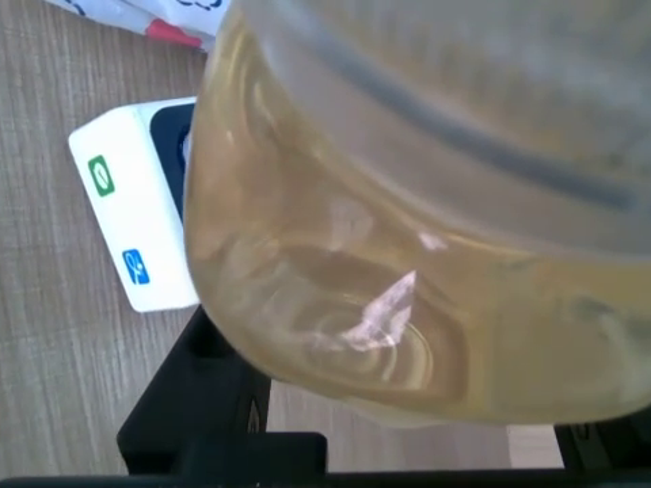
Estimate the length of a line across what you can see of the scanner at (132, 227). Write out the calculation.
Actual size ≈ 9.8 cm
Endpoints: (131, 104), (134, 309)
Size in pixels = √((134 − 131)² + (309 − 104)²) = 205 px
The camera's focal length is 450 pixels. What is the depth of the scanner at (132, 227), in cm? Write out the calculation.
Distance from the camera = focal length × actual size / size in pixels = 450 × 9.8 / 205 = 21.5 cm
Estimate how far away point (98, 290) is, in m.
0.22
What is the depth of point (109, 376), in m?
0.22
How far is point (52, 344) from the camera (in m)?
0.20
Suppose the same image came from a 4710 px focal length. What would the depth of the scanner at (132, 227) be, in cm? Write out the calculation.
Distance from the camera = focal length × actual size / size in pixels = 4710 × 9.8 / 205 = 225.2 cm
